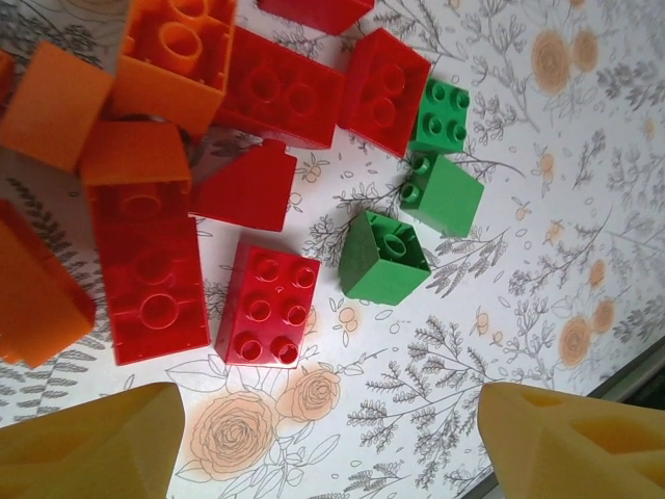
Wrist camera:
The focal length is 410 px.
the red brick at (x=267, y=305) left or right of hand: left
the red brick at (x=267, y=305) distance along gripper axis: 6.6 cm
